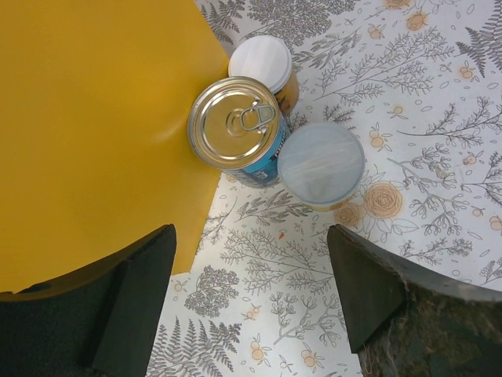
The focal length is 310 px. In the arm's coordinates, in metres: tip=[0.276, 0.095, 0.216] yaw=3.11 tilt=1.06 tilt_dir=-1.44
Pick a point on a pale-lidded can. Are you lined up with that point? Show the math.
Pale-lidded can: pixel (238, 127)
Where the gripper would land if it went straight down: (304, 237)
Gap right in the image ~ -0.043 m
Gap up in the image ~ 0.095 m
Image right, in the arm's axes = (cos(yaw), sin(yaw)) = (cos(3.11), sin(3.11)) = (-1.000, 0.032)
Image up, in the arm's axes = (-sin(yaw), cos(yaw)) = (-0.032, -1.000)
Move = gap right * image right + gap up * image up = -0.043 * (-1.000, 0.032) + 0.095 * (-0.032, -1.000) = (0.040, -0.096) m
Goal = tip + move = (0.276, 0.095) + (0.040, -0.096) = (0.316, -0.001) m
Length of the move = sqrt(0.040**2 + (-0.096)**2) = 0.104 m
Lined up (within 0.02 m)? 0.104 >= 0.02, so no
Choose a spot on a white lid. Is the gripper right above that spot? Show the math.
White lid: pixel (262, 59)
Where the gripper would land if it went straight down: (304, 237)
Gap right in the image ~ -0.029 m
Gap up in the image ~ 0.177 m
Image right, in the arm's axes = (cos(yaw), sin(yaw)) = (cos(3.11), sin(3.11)) = (-1.000, 0.032)
Image up, in the arm's axes = (-sin(yaw), cos(yaw)) = (-0.032, -1.000)
Move = gap right * image right + gap up * image up = -0.029 * (-1.000, 0.032) + 0.177 * (-0.032, -1.000) = (0.023, -0.178) m
Goal = tip + move = (0.276, 0.095) + (0.023, -0.178) = (0.299, -0.083) m
Length of the move = sqrt(0.023**2 + (-0.178)**2) = 0.179 m
Lined up (within 0.02 m)? 0.179 >= 0.02, so no
